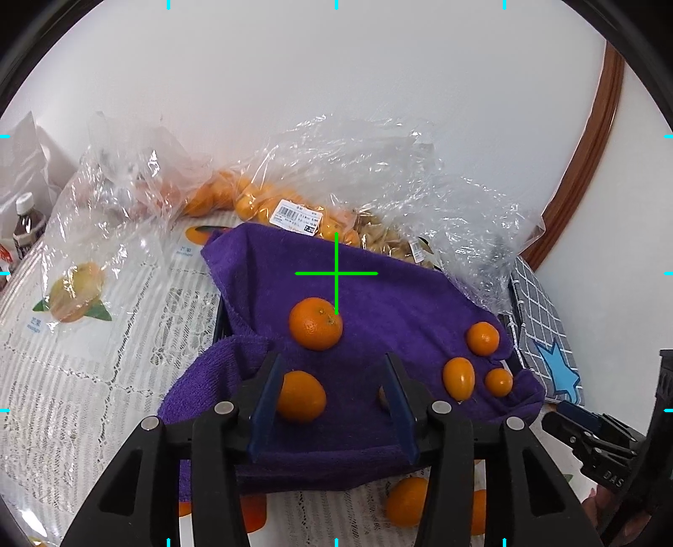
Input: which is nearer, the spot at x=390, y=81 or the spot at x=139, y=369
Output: The spot at x=139, y=369 sits closer.
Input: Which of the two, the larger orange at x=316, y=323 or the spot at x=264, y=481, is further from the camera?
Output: The larger orange at x=316, y=323, I'd say.
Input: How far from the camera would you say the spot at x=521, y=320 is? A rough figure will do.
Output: It's about 332 millimeters away.
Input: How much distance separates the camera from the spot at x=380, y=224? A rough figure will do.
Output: 347 millimeters or so.
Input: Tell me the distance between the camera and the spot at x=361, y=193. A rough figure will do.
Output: About 347 millimeters.
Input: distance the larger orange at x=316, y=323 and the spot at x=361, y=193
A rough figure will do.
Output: I get 236 millimeters.
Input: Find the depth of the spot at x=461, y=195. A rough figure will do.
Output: The depth is 318 millimeters.
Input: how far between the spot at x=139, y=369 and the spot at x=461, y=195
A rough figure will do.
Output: It's about 409 millimeters.
